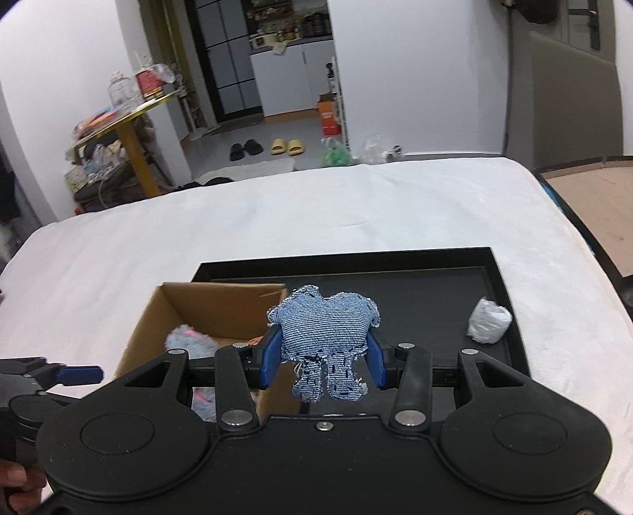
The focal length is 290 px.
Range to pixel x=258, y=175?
approximately 168.2 centimeters
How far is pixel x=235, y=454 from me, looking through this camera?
approximately 4.6 centimeters
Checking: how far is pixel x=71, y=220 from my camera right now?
approximately 81.2 centimeters
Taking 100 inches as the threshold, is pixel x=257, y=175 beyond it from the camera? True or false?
false
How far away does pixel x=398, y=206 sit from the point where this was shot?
approximately 51.0 centimeters
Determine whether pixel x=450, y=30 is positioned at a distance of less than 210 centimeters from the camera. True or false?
true
